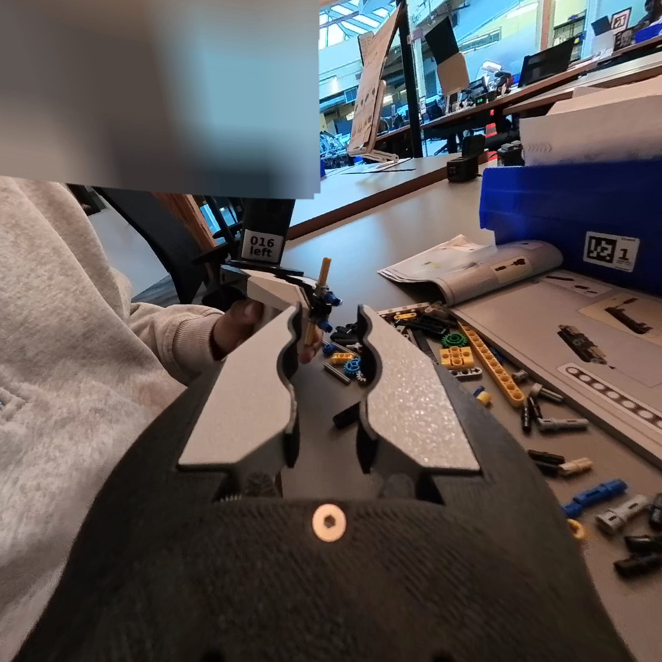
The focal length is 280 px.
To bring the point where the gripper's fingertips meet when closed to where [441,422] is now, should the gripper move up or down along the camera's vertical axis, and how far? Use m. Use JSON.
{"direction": "down", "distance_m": 0.039}

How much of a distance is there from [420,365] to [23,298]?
0.248m

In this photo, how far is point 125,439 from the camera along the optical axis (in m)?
0.198

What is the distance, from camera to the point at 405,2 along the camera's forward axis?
1227 mm

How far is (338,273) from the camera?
1.566 ft

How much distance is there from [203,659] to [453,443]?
5.9 centimetres

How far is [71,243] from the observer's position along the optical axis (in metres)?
0.241

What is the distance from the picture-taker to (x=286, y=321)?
11.6cm

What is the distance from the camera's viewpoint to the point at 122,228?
365.5 cm

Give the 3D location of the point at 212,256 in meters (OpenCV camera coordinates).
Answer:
(-0.414, -0.262, 0.972)

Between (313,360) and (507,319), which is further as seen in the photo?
(313,360)

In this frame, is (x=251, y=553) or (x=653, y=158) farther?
(x=653, y=158)

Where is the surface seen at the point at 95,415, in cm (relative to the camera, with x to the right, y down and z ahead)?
(-16.4, 5.9, 19.3)

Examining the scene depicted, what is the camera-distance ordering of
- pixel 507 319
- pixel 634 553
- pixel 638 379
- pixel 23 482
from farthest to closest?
pixel 507 319, pixel 638 379, pixel 23 482, pixel 634 553

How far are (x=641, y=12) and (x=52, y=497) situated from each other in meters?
7.687

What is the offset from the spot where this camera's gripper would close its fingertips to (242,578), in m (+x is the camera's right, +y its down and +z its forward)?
(-0.014, 0.053, -0.109)

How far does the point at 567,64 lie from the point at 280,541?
414.4 cm

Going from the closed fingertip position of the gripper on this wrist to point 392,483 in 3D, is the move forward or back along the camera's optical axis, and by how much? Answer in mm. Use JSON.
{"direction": "back", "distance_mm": 93}

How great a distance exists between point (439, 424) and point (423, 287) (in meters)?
0.302

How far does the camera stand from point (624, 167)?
20.2 cm

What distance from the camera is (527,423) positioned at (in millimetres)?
169

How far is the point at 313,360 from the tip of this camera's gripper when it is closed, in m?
0.155

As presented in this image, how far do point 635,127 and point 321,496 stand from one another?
32.2 centimetres

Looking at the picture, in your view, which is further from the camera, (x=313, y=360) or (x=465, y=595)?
(x=313, y=360)

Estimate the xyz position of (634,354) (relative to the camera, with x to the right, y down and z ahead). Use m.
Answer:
(0.202, 0.015, 0.184)

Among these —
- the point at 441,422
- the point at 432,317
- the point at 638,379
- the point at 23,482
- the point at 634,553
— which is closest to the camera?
the point at 441,422

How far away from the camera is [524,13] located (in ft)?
14.576
